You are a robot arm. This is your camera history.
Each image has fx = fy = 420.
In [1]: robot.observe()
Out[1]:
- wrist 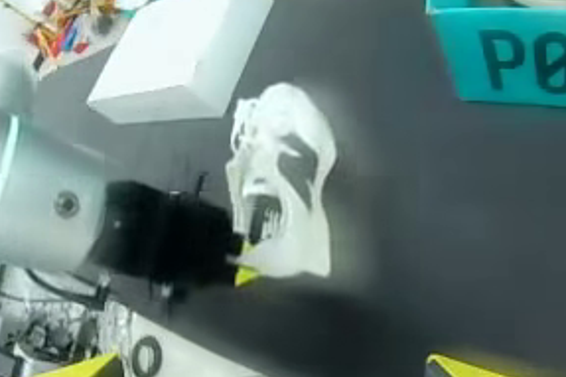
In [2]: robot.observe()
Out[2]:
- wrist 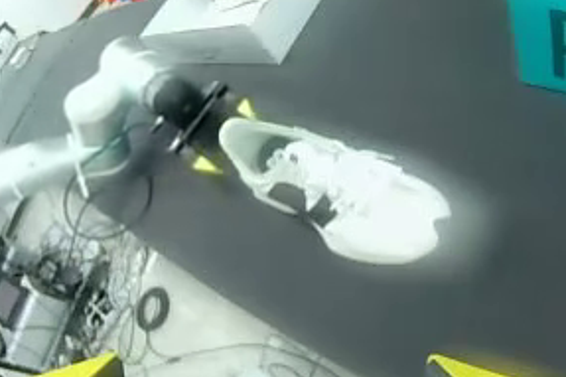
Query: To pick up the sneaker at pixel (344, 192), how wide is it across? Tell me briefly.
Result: Probably around 9.4 centimeters.
